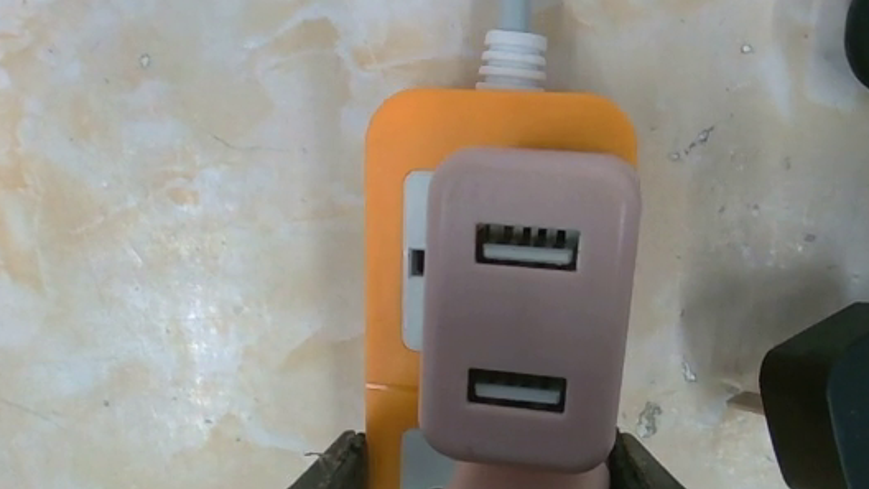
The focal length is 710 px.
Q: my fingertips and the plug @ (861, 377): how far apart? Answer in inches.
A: 2.9
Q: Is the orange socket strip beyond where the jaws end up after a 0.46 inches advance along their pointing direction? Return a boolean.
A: true
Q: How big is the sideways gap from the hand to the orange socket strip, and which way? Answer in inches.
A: 0.4 left
